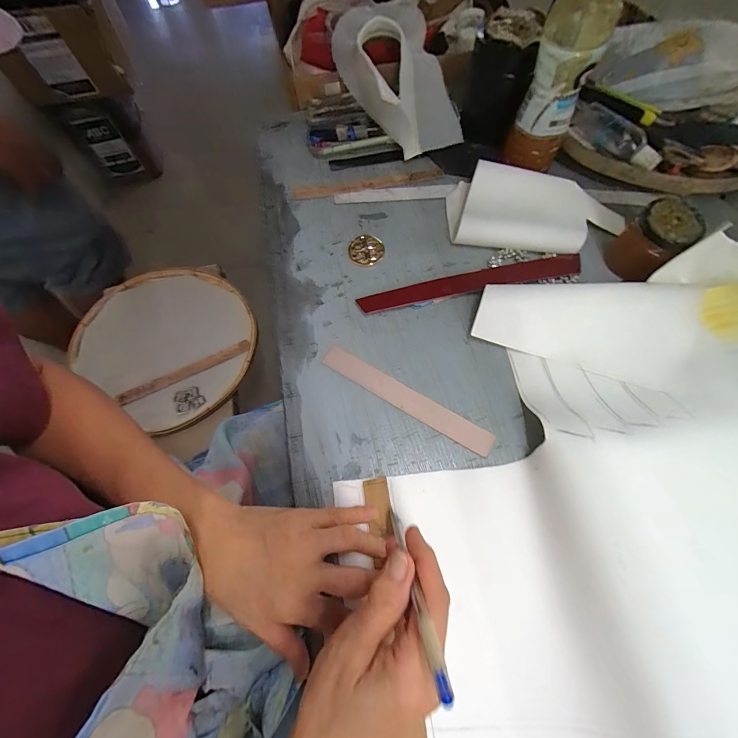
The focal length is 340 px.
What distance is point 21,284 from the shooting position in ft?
2.37

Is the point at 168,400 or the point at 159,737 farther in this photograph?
the point at 168,400

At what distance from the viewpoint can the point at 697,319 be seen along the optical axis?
342 mm

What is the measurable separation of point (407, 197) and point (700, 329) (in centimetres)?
36.2

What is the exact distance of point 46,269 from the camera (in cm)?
72.6

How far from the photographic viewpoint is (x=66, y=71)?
3.655ft

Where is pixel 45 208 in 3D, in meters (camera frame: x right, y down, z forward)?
(-0.601, -0.299, 0.630)

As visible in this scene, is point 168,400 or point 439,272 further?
point 168,400

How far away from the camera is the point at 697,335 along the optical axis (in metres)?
0.34

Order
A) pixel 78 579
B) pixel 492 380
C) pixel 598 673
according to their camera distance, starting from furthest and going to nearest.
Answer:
pixel 492 380, pixel 598 673, pixel 78 579

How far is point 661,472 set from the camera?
28.4 centimetres

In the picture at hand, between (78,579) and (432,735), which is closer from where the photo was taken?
(78,579)

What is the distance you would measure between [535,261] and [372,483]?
0.32 meters

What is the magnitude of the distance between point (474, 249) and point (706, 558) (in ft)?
1.17

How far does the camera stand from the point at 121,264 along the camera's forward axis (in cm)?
80.5

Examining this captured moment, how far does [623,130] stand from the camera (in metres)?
0.40

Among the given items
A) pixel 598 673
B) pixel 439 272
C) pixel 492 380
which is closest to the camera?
pixel 598 673

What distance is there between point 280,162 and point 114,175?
4.898 ft

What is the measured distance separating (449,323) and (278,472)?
30.7 cm

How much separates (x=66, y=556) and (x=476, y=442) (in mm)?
312

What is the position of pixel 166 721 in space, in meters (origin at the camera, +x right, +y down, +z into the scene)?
(-0.120, 0.208, 0.200)

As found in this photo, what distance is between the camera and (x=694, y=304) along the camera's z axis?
348mm

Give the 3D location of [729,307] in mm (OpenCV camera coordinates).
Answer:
(373, -64, 351)
